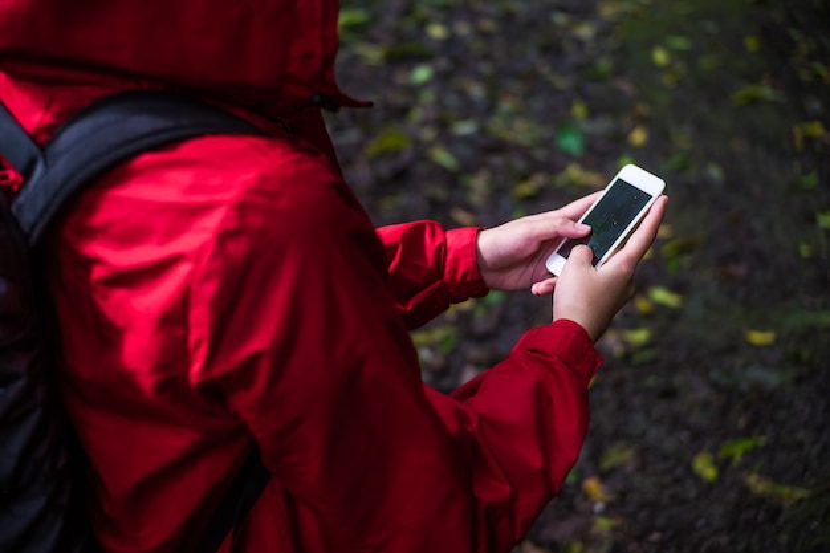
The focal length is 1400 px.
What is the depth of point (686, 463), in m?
1.509
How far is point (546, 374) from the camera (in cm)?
99.3
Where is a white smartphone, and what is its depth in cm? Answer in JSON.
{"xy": [613, 215], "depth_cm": 112.0}
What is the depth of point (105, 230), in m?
0.836
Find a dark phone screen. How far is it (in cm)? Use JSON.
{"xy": [609, 219], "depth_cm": 111.8}
